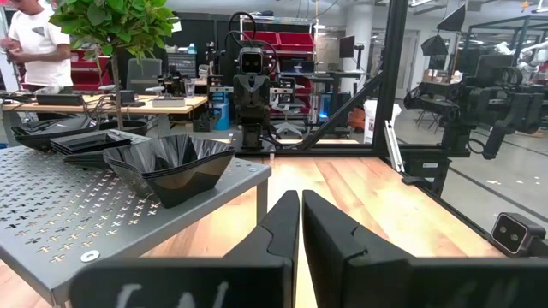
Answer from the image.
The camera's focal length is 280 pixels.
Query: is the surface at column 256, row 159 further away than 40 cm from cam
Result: yes
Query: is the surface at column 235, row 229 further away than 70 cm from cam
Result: no
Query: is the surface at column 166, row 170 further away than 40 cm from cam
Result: no
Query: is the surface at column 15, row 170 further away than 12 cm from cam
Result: yes
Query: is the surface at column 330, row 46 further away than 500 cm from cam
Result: no
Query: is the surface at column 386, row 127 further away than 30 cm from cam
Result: yes
